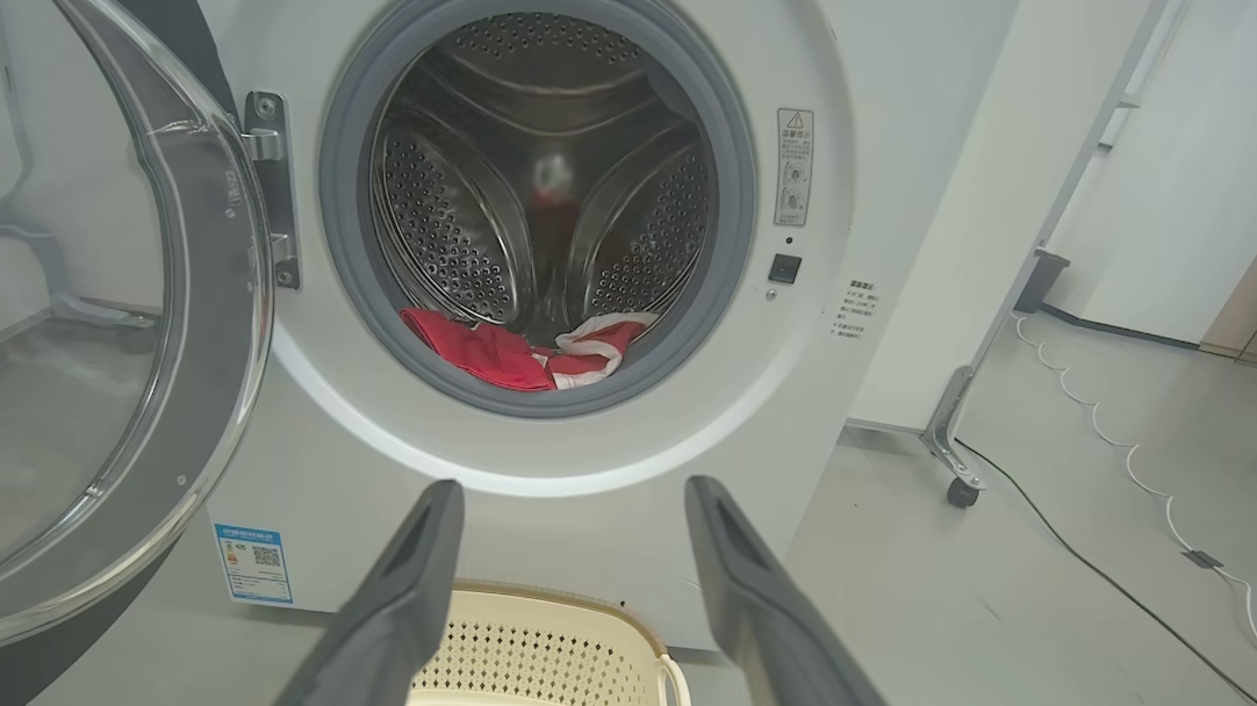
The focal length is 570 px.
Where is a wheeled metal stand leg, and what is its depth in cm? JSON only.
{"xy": [968, 485], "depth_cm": 99.7}
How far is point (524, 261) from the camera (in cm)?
70.0
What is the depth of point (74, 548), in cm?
23.6
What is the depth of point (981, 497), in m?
1.055
